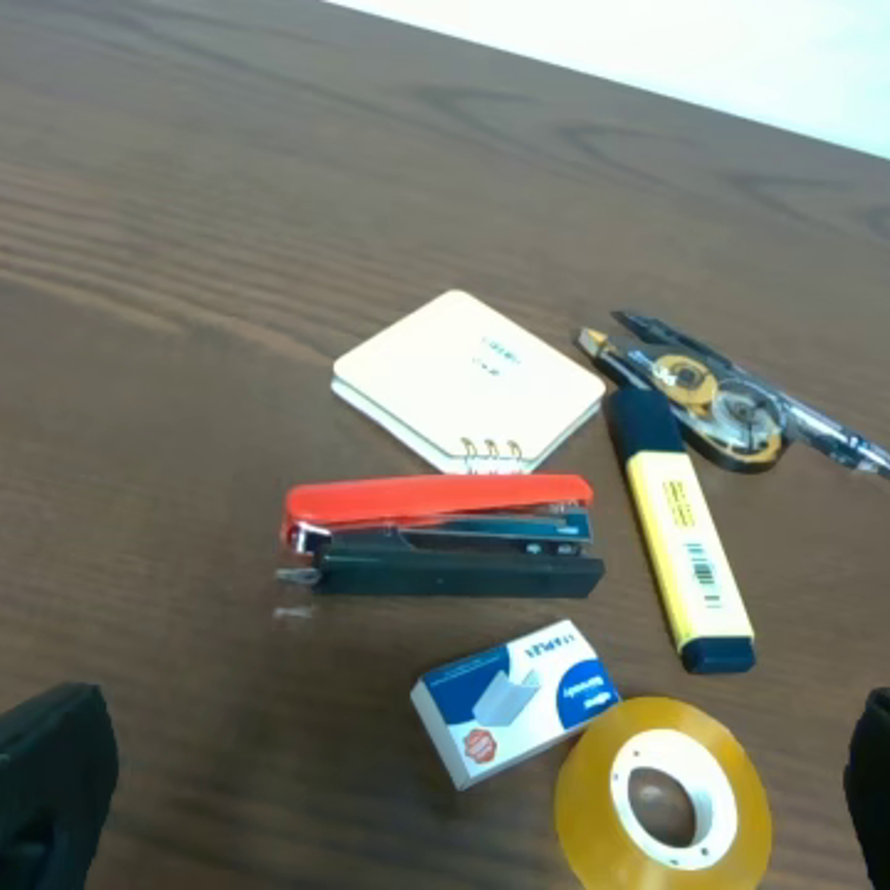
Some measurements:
Prompt: Which way, right or left, should a helper shove the correction tape dispenser, as seen by the camera, so the gap between it and the gripper grows?
Response: Right

Prompt: With fake shallow focus locked on the nearest part of the scene, which of the tape roll or the correction tape dispenser would look softer?
Response: The correction tape dispenser

Prompt: If someone viewed this photo upside down, would the tape roll look lower than the correction tape dispenser to them?
Response: No

Prompt: Which edge of the image, left or right, is the tape roll closer to than the gripper is?
Response: Right

Prompt: If this image were a map with north pointing up, which of the tape roll or the correction tape dispenser would lie further north?
Response: The correction tape dispenser

